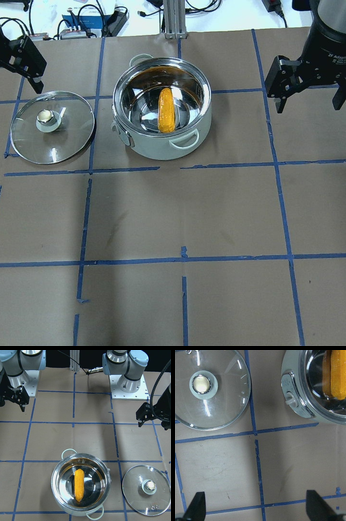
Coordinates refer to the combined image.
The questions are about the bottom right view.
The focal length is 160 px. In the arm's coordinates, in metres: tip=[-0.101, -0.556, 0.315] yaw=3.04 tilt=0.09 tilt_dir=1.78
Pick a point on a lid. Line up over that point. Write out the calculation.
Lid: at (180, 403)
Where the gripper would land: (243, 435)
Gap right in the image ≈ -0.169 m
Gap up in the image ≈ 0.090 m
Image right, in the arm's axes = (cos(yaw), sin(yaw)) = (cos(3.04), sin(3.04)) = (-0.995, 0.101)
Image up, in the arm's axes = (-sin(yaw), cos(yaw)) = (-0.101, -0.995)
Move = gap right * image right + gap up * image up = -0.169 * (-0.995, 0.101) + 0.090 * (-0.101, -0.995) = (0.159, -0.107) m
Target = tip + move = (-0.101, -0.556) + (0.159, -0.107) = (0.058, -0.663) m
Length of the move = sqrt(0.159^2 + (-0.107)^2) = 0.192 m
Already lined up (within 0.02 m)? 0.192 >= 0.02, so no
